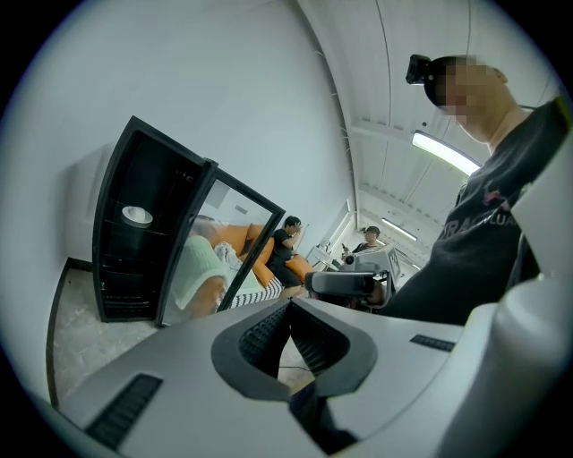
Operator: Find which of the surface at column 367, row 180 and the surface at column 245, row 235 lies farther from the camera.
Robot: That's the surface at column 367, row 180.
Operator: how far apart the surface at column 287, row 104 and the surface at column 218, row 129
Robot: Estimated: 80.6 centimeters.
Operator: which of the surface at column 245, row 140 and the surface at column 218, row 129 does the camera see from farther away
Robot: The surface at column 245, row 140, I'd say.
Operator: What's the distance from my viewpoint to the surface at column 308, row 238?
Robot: I'd estimate 281.1 centimeters.
